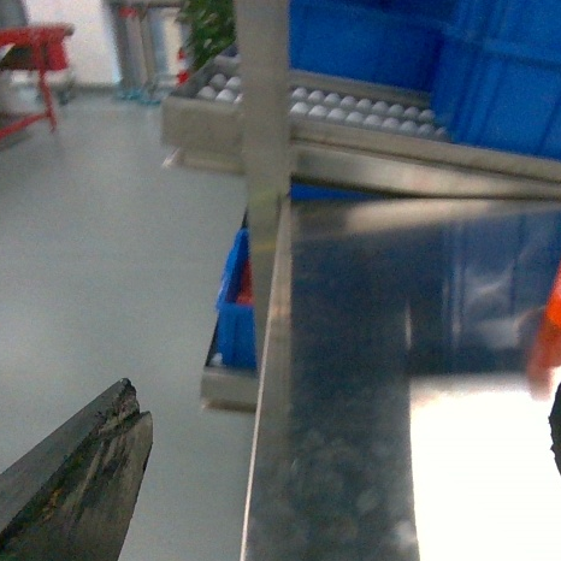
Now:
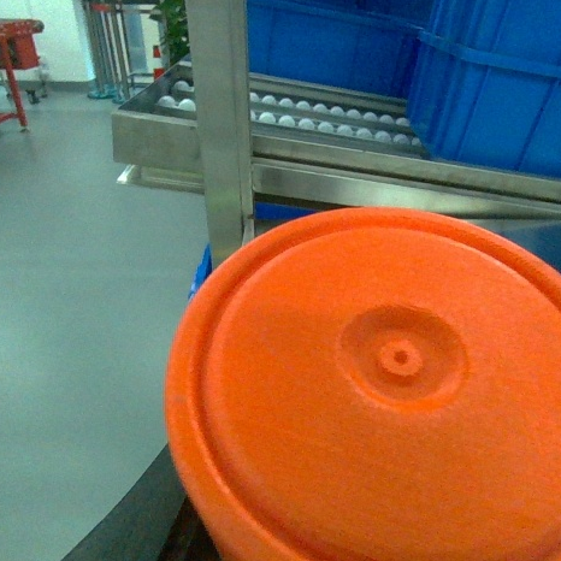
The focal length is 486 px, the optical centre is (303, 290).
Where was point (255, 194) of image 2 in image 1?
[292, 174]
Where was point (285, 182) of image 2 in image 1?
[319, 164]
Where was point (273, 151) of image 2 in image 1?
[309, 135]
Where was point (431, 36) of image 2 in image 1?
[456, 29]
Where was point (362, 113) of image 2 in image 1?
[389, 105]
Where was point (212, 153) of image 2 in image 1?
[254, 135]
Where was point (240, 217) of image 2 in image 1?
[277, 195]
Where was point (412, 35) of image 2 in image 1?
[436, 31]
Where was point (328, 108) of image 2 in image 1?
[356, 101]
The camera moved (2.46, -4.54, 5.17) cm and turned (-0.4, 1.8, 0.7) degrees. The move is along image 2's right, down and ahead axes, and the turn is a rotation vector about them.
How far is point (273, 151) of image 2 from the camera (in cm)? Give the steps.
In image 1: (309, 135)
Lens distortion: small
With the camera's turn undone = (309, 135) rotated by (0.4, -1.8, -0.7) degrees = (292, 131)
Parallax in y = 131 - 151 = -20 px
Pixels from centre = 131 - 290 = -159 px
Depth = (focal length * move down - pixels from centre * move ahead) / parallax = (486 * (-4.54) - (-159) * 5.17) / (-20) = (-2206.44 - (-822.03)) / (-20) = -1384.41 / (-20) = 69.2 cm
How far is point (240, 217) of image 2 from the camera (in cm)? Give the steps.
In image 1: (277, 195)
Lens distortion: small
With the camera's turn undone = (277, 195) rotated by (0.4, -1.8, -0.7) degrees = (260, 192)
Parallax in y = 192 - 217 = -25 px
Pixels from centre = 192 - 290 = -98 px
Depth = (focal length * move down - pixels from centre * move ahead) / parallax = (486 * (-4.54) - (-98) * 5.17) / (-25) = (-2206.44 - (-506.66)) / (-25) = -1699.78 / (-25) = 68.0 cm
